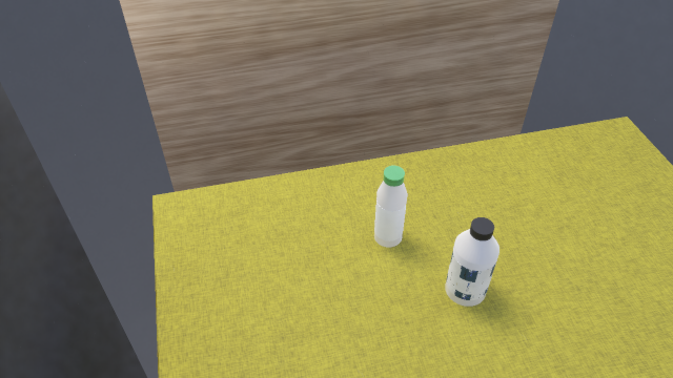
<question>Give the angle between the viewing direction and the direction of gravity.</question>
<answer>44 deg</answer>
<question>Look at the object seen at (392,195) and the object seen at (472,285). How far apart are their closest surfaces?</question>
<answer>0.095 m</answer>
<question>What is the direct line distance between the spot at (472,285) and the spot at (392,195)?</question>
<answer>0.166 m</answer>
